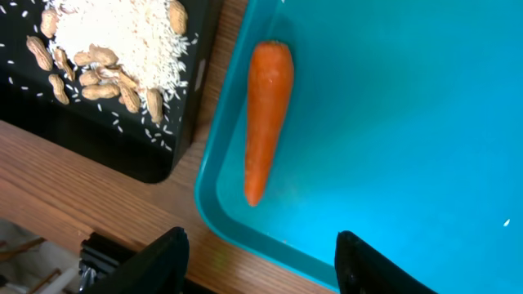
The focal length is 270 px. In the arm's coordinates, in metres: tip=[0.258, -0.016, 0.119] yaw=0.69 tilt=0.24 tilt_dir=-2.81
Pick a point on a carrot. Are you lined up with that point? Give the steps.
Carrot: pixel (271, 70)
Where the gripper would land: (297, 134)
Offset right in the picture ≈ -0.015 m
Offset up in the picture ≈ 0.050 m
Picture right, in the arm's axes = (cos(yaw), sin(yaw)) = (cos(0.69), sin(0.69)) = (0.771, 0.637)
Picture up, in the arm's axes = (-sin(yaw), cos(yaw)) = (-0.637, 0.771)
Move = offset right × picture right + offset up × picture up = -0.015 × (0.771, 0.637) + 0.050 × (-0.637, 0.771) = (-0.043, 0.029) m
Goal = tip + move = (0.258, -0.016) + (-0.043, 0.029) = (0.215, 0.013) m
Length of the move = √((-0.043)² + 0.029²) = 0.052 m
Lined up (within 0.02 m)? 0.052 ≥ 0.02, so no
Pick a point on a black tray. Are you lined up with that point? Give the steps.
Black tray: pixel (73, 125)
Where the gripper would land: (297, 134)
Offset right in the picture ≈ -0.205 m
Offset up in the picture ≈ -0.005 m (as if seen from straight overhead; perspective puts the point's pixel above the landing spot)
Picture right, in the arm's axes = (cos(yaw), sin(yaw)) = (cos(0.69), sin(0.69)) = (0.771, 0.637)
Picture up, in the arm's axes = (-sin(yaw), cos(yaw)) = (-0.637, 0.771)
Move = offset right × picture right + offset up × picture up = -0.205 × (0.771, 0.637) + (-0.005) × (-0.637, 0.771) = (-0.155, -0.134) m
Goal = tip + move = (0.258, -0.016) + (-0.155, -0.134) = (0.103, -0.150) m
Length of the move = √((-0.155)² + (-0.134)²) = 0.205 m
Lined up (within 0.02 m)? 0.205 ≥ 0.02, so no
